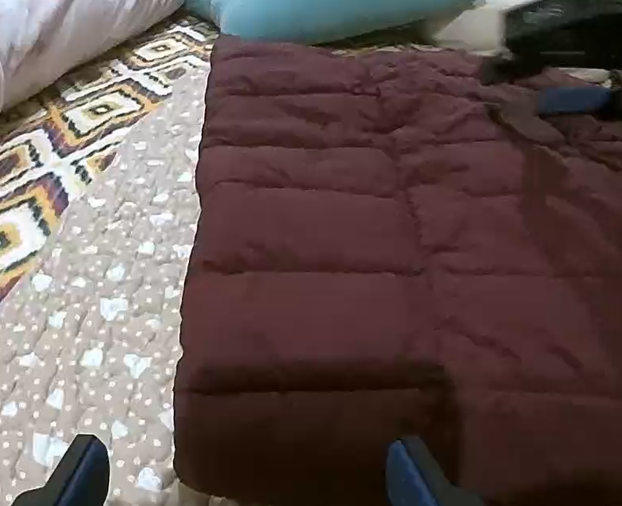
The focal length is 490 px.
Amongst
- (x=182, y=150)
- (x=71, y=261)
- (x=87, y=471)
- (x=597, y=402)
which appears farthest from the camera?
(x=182, y=150)

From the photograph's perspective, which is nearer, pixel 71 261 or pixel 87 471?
pixel 87 471

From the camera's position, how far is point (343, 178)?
0.761ft

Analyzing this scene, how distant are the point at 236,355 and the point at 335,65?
0.234 m

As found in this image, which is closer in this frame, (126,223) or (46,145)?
(126,223)

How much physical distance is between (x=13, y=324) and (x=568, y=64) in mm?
341

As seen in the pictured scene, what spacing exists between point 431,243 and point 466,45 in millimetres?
687

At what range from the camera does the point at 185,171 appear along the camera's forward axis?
0.391 m

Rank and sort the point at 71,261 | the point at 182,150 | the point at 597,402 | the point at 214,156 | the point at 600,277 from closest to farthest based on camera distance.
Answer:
the point at 597,402 < the point at 600,277 < the point at 214,156 < the point at 71,261 < the point at 182,150

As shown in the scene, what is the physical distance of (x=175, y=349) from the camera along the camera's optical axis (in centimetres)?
24.4

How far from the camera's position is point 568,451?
149mm

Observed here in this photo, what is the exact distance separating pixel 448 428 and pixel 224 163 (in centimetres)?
15.6

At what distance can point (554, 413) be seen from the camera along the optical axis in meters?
0.153

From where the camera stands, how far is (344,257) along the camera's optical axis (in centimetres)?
19.2

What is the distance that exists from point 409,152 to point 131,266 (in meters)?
0.181

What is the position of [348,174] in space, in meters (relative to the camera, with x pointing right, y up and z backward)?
(0.018, 0.038, -0.236)

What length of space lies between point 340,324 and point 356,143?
0.125m

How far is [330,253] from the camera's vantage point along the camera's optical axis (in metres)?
0.192

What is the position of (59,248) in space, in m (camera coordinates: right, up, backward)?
(-0.170, 0.006, -0.303)

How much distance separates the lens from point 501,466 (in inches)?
5.95

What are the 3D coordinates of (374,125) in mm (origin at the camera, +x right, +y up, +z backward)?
(37, 73, -275)

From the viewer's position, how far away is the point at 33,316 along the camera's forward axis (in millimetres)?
253
